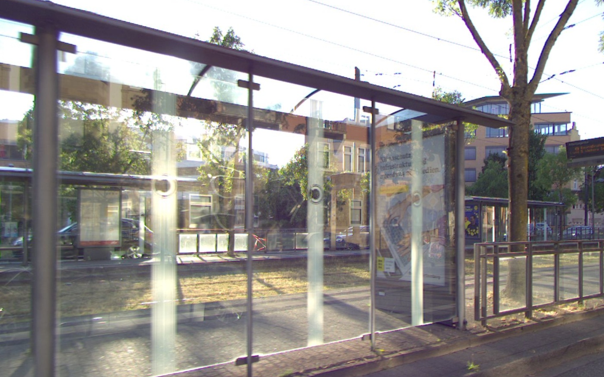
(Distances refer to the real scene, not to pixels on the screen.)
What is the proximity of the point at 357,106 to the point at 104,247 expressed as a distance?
40.3 feet

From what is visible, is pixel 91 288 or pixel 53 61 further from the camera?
pixel 91 288

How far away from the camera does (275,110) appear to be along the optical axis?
5261 mm

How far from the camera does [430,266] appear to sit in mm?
5015

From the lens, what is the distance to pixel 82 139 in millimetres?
21523

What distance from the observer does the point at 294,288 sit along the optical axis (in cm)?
922

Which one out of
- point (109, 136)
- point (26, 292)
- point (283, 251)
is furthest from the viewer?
point (109, 136)

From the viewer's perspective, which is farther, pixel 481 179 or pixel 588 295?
pixel 481 179

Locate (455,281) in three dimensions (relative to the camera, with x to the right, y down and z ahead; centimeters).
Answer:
(173, 101, 473)

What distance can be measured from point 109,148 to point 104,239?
11569mm

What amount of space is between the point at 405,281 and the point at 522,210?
2554mm

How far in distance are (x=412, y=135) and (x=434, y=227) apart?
3.80 feet

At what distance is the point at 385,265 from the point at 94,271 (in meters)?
8.30

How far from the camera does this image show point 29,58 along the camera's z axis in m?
2.56

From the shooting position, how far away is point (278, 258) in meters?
14.1

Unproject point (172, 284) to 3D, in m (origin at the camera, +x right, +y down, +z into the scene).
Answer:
(-2.97, 2.11, 9.65)

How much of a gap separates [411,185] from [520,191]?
2394 mm

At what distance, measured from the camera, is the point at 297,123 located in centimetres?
542

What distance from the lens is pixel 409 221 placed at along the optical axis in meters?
4.45

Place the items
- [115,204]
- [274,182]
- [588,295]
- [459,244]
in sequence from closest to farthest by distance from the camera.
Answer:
1. [459,244]
2. [588,295]
3. [115,204]
4. [274,182]

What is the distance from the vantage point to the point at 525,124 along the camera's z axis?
660 centimetres

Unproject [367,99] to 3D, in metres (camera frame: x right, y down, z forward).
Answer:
(0.64, -0.82, 4.16)

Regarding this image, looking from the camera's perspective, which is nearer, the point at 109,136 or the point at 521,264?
the point at 521,264
